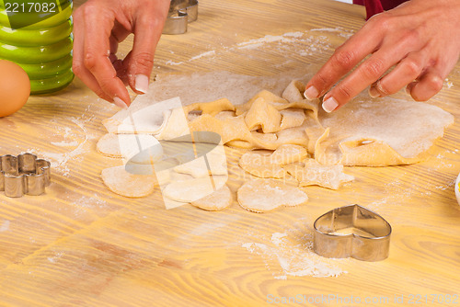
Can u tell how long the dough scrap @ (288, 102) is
11.9 in
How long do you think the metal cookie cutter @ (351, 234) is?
2.2 in
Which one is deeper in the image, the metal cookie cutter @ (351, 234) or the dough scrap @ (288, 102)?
the dough scrap
